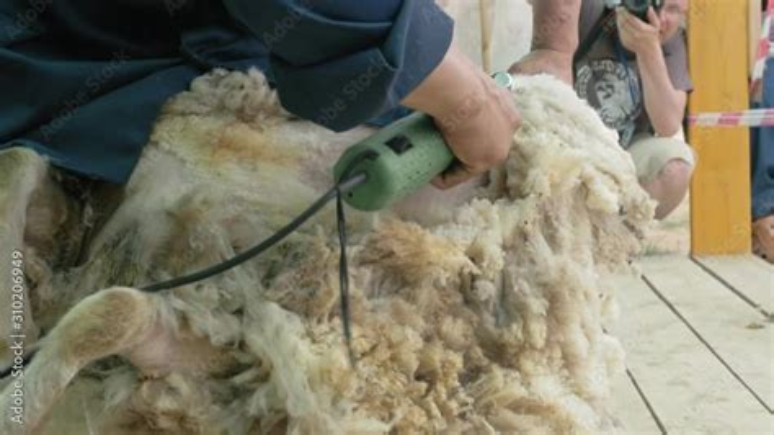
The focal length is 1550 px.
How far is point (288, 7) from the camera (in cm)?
131.1
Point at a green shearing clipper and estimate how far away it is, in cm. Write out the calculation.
Location: (397, 159)
Opposite edges: (343, 195), (511, 84)
Apparent span = √((511 − 343)² + (195 − 84)²) = 201 px
Physical span ≈ 19.0 cm
Depth = focal length × physical span / apparent span = 1550 × 19.0 / 201 = 146.5 cm
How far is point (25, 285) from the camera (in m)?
1.462
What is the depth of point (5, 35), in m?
1.543
